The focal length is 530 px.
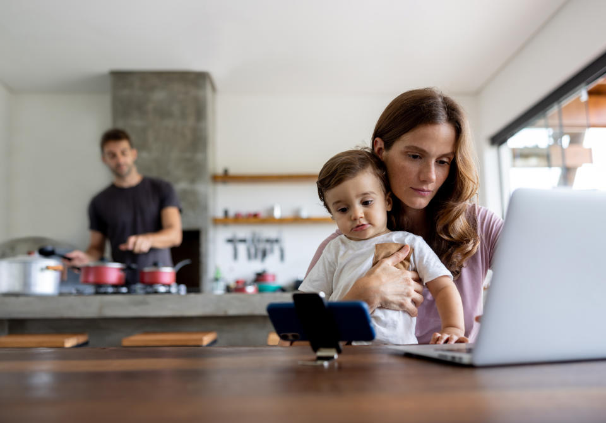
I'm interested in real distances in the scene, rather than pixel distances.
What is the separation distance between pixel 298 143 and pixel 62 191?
2565 mm

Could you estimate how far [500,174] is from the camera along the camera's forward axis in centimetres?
573

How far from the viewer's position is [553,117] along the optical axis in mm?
4531

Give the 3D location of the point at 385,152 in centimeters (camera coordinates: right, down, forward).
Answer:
(23, -16, 145)

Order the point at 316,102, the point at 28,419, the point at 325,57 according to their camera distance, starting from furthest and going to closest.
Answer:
the point at 316,102 → the point at 325,57 → the point at 28,419

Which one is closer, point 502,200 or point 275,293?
point 275,293

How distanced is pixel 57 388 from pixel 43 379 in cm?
9

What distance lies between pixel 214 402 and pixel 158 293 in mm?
2637

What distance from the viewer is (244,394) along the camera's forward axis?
49 cm

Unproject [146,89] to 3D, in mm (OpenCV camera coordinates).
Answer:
(-1570, -1219, 5277)

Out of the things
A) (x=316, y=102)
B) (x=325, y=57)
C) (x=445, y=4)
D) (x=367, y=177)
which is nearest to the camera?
(x=367, y=177)

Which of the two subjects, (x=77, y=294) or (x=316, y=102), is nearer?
(x=77, y=294)

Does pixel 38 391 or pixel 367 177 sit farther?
pixel 367 177

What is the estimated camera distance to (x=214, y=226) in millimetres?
5598

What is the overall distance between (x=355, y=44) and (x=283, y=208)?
6.19 feet

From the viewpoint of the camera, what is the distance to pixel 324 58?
4.98 meters

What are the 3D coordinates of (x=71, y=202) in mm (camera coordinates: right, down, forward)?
(-2437, -93, 5539)

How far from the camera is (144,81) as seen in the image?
5.29m

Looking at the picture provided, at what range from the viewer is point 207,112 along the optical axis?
5348 millimetres

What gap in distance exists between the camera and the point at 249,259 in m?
5.57

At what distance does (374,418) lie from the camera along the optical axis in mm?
387

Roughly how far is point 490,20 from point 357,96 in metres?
1.90

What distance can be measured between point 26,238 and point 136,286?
9.74ft
